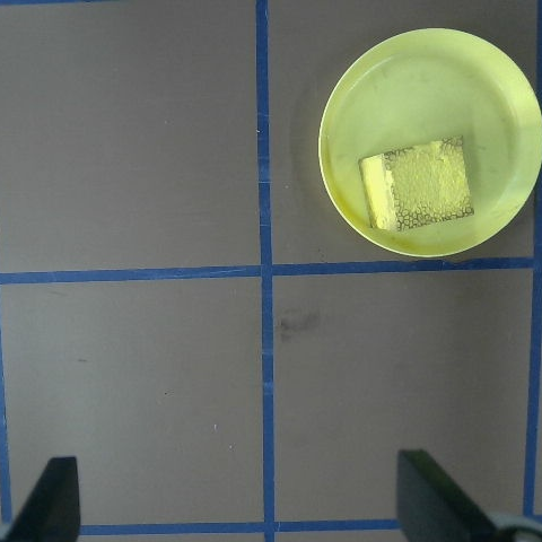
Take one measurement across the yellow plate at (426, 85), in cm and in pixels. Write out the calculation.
Physical size ≈ 18.4 cm
Edge pixels: (430, 28), (430, 255)
Size in pixels = 255 − 28 = 227 px
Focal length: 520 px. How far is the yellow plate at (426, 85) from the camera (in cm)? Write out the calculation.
Depth = focal length × physical size / size in pixels = 520 × 18.4 / 227 = 42.1 cm
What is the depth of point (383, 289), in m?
0.456
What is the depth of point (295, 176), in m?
0.447
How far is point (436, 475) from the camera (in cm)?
12.7
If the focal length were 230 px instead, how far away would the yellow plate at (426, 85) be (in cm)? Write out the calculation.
Depth = focal length × physical size / size in pixels = 230 × 18.4 / 227 = 18.6 cm
